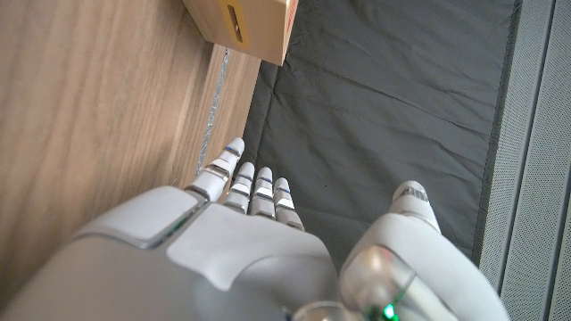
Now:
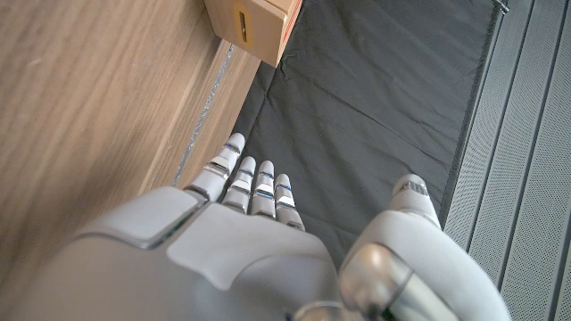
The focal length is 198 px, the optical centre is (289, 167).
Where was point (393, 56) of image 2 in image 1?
[408, 21]
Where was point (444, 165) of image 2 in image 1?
[482, 135]
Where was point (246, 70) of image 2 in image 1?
[248, 71]
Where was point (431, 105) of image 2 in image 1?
[459, 69]
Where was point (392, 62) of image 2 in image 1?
[408, 29]
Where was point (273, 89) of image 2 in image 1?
[279, 85]
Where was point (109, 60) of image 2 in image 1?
[61, 109]
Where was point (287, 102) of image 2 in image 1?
[296, 96]
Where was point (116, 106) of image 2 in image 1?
[90, 161]
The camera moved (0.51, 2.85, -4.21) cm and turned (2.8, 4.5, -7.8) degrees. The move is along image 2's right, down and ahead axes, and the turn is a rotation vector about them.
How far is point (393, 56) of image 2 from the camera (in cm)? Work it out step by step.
Same point in image 1: (408, 21)
Lens distortion: small, but non-square pixels can throw off triangulation
Depth ≈ 77.5 cm
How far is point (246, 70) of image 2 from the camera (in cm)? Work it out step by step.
Same point in image 1: (248, 71)
Lens distortion: small, but non-square pixels can throw off triangulation
Depth ≈ 46.8 cm
